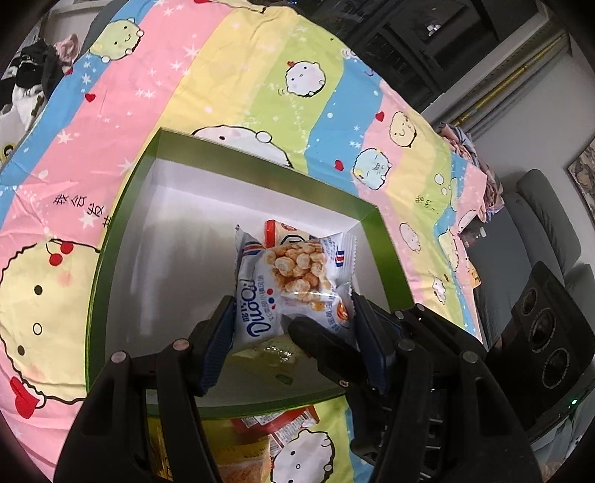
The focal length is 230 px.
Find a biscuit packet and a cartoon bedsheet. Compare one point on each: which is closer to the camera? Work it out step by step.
Biscuit packet: at (292, 281), depth ≈ 10.1 cm
Cartoon bedsheet: at (255, 79), depth ≈ 28.4 cm
Compare the depths: 10.1 < 28.4
Closer: biscuit packet
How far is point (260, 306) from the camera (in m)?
0.099
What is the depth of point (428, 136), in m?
0.504
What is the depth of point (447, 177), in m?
0.552
